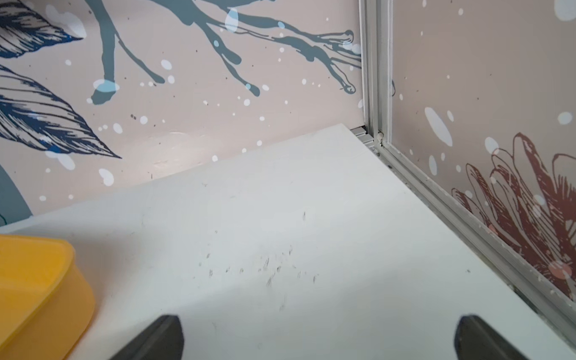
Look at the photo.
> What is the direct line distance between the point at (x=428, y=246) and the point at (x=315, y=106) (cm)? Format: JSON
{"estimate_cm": 32.0}
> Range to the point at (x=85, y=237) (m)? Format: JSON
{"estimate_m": 0.403}
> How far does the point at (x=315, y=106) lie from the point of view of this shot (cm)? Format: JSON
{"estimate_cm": 52.4}
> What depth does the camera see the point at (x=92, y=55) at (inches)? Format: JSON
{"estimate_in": 16.5}
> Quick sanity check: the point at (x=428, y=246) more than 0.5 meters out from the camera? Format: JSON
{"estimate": false}
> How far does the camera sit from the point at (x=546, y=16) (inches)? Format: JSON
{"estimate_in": 8.3}
